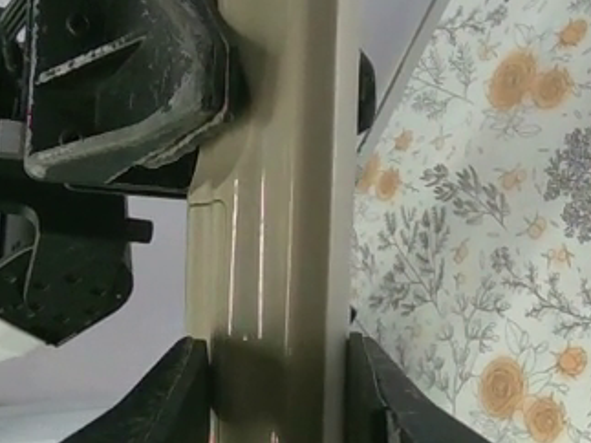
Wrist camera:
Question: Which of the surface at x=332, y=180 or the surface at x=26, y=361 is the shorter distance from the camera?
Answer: The surface at x=332, y=180.

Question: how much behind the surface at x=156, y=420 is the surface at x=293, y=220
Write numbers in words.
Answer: Four centimetres.

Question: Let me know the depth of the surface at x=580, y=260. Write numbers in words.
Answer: Forty-eight centimetres.

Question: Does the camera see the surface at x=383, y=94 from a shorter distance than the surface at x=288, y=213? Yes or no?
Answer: No.

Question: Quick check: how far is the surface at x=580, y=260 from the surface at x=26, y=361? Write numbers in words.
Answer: Fifty-six centimetres.

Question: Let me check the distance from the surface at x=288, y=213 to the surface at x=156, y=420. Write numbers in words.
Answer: Five centimetres.

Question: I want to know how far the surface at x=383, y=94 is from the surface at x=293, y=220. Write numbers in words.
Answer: Sixty-three centimetres.

